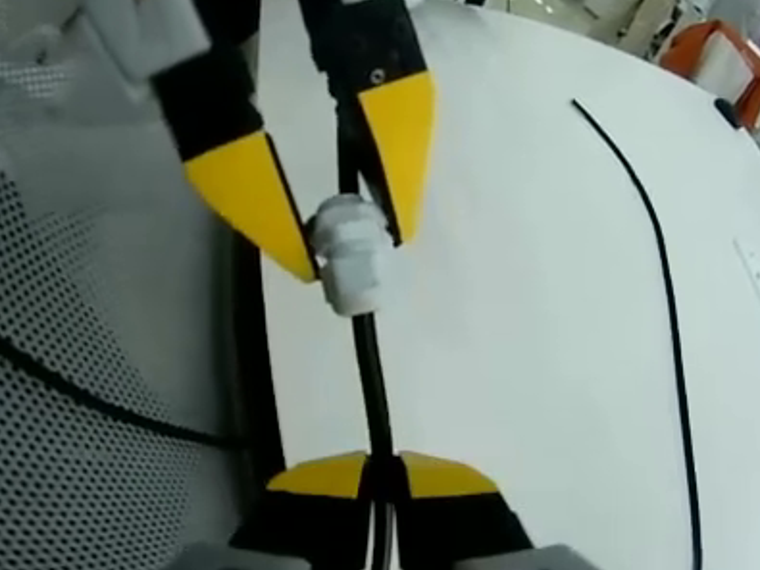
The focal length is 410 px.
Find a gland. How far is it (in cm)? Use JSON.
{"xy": [347, 257], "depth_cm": 10.5}
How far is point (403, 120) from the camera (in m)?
0.099
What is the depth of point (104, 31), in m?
0.062
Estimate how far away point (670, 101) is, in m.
0.577
